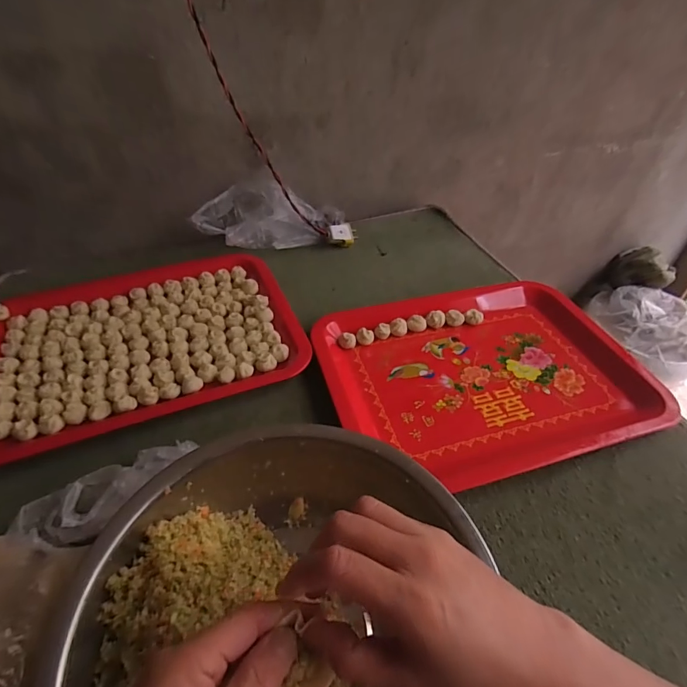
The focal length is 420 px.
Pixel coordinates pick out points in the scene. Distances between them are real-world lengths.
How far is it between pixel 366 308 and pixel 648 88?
80.8 centimetres

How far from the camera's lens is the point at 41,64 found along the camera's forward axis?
501 mm

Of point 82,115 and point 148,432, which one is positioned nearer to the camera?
point 148,432

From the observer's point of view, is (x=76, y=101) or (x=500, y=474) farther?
(x=76, y=101)

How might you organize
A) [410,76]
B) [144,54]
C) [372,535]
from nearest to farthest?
[372,535] < [144,54] < [410,76]

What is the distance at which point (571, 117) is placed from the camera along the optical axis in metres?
0.83

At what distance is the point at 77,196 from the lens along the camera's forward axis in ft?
1.97

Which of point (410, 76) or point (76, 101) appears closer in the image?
point (76, 101)

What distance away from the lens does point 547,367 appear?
1.713ft

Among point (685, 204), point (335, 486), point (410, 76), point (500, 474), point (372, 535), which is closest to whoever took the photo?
point (372, 535)

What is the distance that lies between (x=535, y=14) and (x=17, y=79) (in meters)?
0.75

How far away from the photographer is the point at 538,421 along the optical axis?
464 mm

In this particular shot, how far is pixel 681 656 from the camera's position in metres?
0.32

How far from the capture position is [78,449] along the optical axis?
16.47 inches

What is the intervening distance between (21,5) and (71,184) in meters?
0.20

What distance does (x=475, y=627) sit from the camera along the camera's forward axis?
193 millimetres

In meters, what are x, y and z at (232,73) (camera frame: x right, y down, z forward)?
(-0.156, -0.377, 0.580)

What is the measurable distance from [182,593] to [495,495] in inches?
11.19

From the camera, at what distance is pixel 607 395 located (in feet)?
1.60

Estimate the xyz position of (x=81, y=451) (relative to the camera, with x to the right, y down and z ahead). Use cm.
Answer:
(-26.2, 10.8, 41.6)

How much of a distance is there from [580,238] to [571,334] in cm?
64.2

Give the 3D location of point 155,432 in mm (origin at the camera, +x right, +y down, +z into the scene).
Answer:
(-197, 93, 435)

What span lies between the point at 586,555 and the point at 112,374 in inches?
20.19
